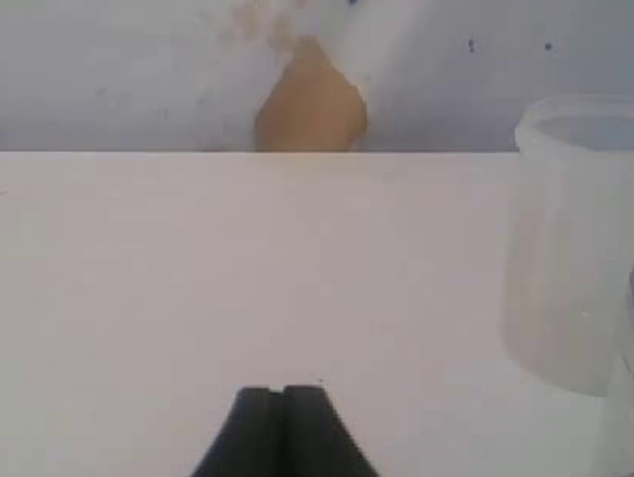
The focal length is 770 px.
How far away does the measuring cup seen at 583,260 sit from the point where this was shot? Give it in mm. Just the number.
Answer:
394
How far away does the spot at pixel 53,111 sit from the point where this was shot? Give it in mm. Just the number.
Answer:
723
How far away does the spot at pixel 458,385 sit from the point where this was shot? Give it in mm. Just the number.
Answer:
432
How far away does the spot at pixel 64,180 sit from the point where this was shot? Give it in mm. Just the number.
Answer:
645
How far away does the spot at pixel 136,10 sit from the point where this was shot? Give it in mm. Just the number.
Answer:
680
How far away does the spot at pixel 388,25 sit from the point where this was shot? Give it in mm. Just the number.
Answer:
712
Give the depth of the spot at pixel 620,188 relative to the camera. Give it in mm. Just the number.
Answer:
370
